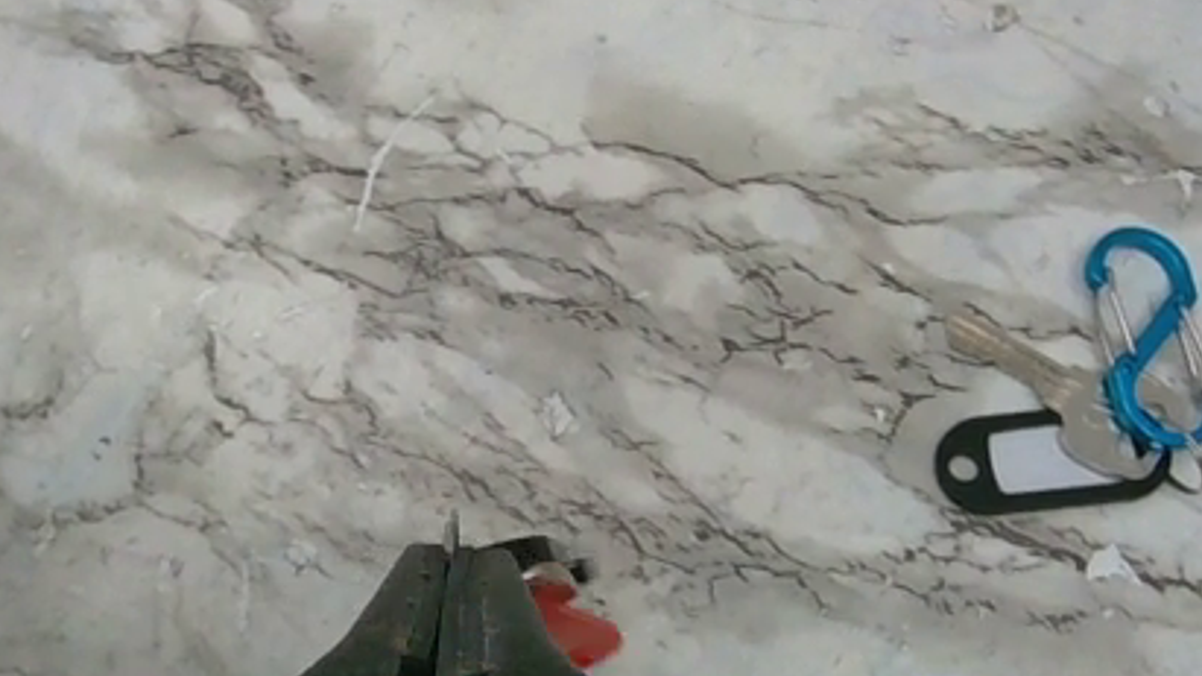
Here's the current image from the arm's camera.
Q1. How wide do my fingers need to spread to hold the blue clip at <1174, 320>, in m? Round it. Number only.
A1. 0.02

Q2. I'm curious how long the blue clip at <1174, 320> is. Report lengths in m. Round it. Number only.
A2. 0.05

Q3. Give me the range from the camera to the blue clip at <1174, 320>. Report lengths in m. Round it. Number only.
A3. 0.25

